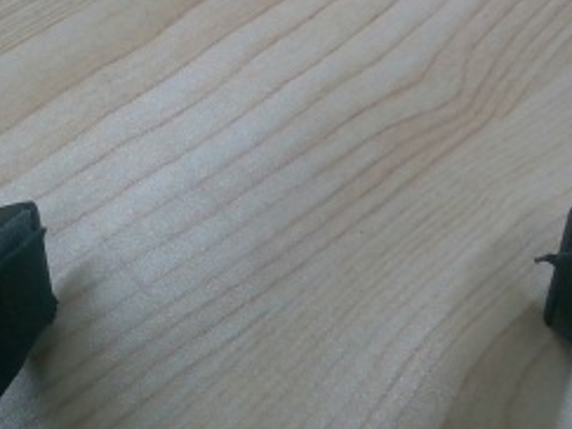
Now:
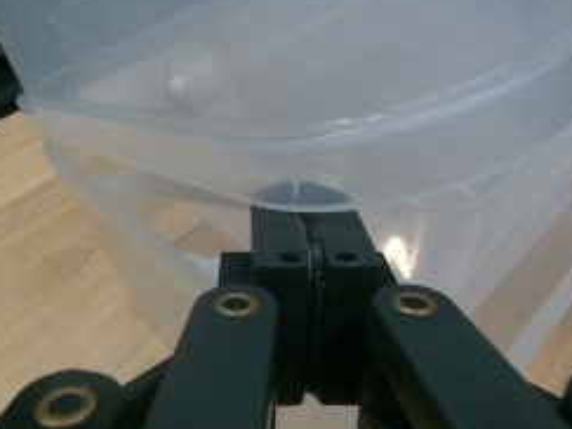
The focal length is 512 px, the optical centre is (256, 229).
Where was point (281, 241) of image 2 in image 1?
on the gripper
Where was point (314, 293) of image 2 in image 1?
moved
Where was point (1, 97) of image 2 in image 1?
out of view
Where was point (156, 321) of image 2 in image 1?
out of view
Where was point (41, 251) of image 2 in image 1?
out of view
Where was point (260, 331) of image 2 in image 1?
on the gripper
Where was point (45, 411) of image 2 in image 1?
on the gripper
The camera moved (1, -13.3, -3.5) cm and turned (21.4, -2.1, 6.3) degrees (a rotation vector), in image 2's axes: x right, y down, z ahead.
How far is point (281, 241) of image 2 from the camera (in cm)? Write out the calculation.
Match in image 1: it moves with the camera, so can't triangulate
Depth by eye ≈ 9.2 cm
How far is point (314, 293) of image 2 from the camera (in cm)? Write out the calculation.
Match in image 1: it moved, so can't triangulate
Depth by eye ≈ 8.8 cm
